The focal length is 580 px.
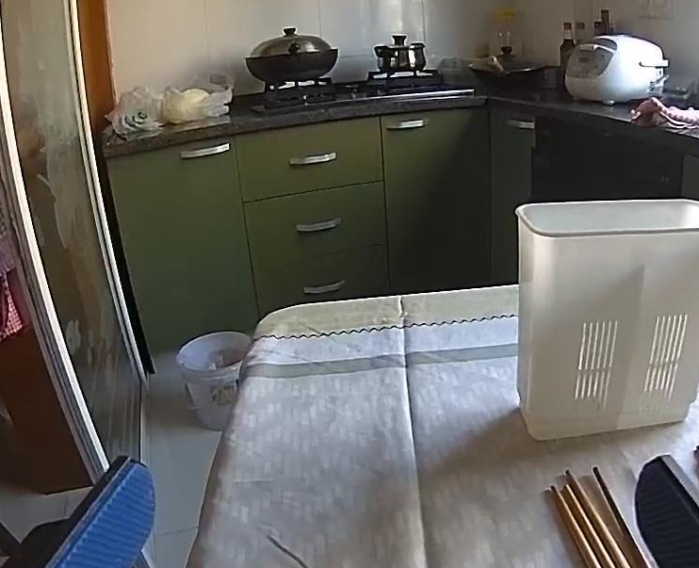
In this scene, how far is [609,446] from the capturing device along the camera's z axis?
1.219 feet

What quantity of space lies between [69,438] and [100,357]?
279mm

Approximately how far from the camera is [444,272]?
211.6cm

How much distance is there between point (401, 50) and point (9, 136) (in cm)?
156.6

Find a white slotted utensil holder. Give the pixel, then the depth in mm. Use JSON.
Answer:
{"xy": [620, 316], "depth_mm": 343}

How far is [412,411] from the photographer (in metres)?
0.442

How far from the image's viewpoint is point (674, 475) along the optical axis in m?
0.090

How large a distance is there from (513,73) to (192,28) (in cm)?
122.3

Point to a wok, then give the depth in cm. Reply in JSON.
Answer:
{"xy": [296, 58], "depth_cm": 182.3}

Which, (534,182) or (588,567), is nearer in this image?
(588,567)

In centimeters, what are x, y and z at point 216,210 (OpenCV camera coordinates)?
(-42.0, -23.1, 178.3)

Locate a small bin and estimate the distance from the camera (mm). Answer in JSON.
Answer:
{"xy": [209, 372], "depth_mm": 1550}

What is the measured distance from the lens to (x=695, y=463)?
33.8 centimetres

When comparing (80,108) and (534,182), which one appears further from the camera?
(534,182)

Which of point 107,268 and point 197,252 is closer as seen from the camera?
point 107,268

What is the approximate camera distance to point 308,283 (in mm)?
1978

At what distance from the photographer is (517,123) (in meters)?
1.751

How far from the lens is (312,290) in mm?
1991

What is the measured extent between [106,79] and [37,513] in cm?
149.2

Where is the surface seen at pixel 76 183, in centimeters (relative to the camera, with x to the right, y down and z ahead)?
(-67.7, -25.1, 131.1)
